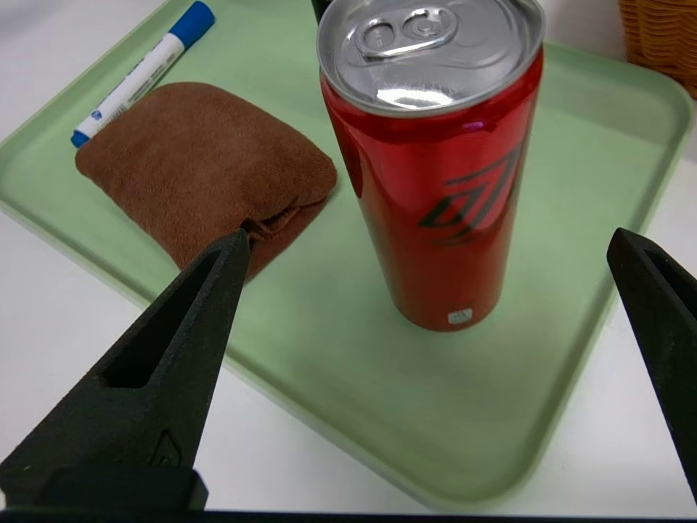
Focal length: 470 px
- Estimate the real-world distance between the spot at pixel (190,337) and the spot at pixel (25,339). Roughly is fine.
- 24 cm
- Which sits closer to the camera, the spot at pixel (321,320) or the spot at pixel (190,337), in this frame?
- The spot at pixel (190,337), it seems.
- I wonder if the spot at pixel (351,329) is further away from the camera than the spot at pixel (690,331). Answer yes or no.
- yes
- Estimate the distance from the camera to the spot at pixel (492,223). Roughly is fine.
- It's roughly 15 cm from the lens.
- Give an estimate of the distance between the spot at pixel (405,436) and the spot at pixel (351,329). Roughly is fine.
- The distance is about 6 cm.
- Compute the depth of the spot at pixel (405,436) in camera coordinates. Roughly is fine.
- About 21 cm from the camera.
